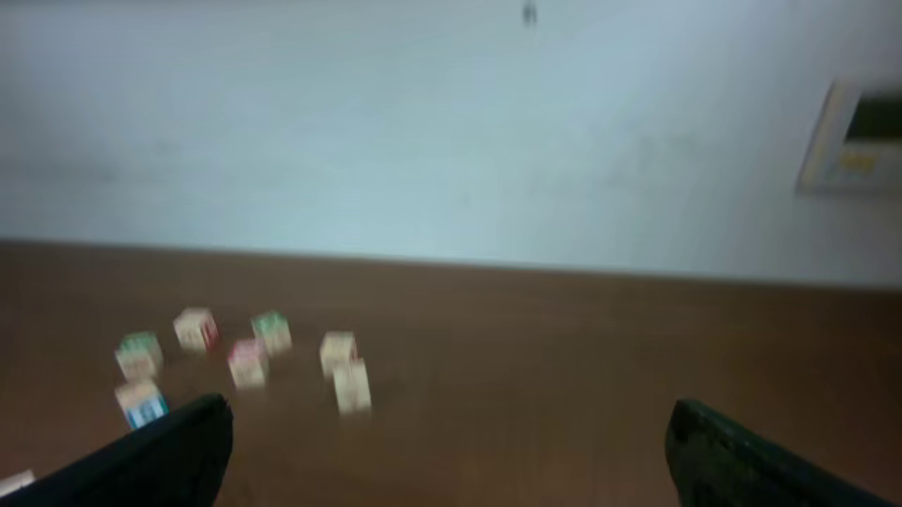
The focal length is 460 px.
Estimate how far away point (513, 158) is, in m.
0.613
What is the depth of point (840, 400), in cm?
44.1
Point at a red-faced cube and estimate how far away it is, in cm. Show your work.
Location: (195, 326)
Edges: (195, 309), (195, 349)
Size in the image = 349 − 309 = 40 px
Real size ≈ 4.7 cm
Depth = focal length × real size / size in the image = 460 × 4.7 / 40 = 54.0 cm
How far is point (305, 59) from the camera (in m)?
0.594
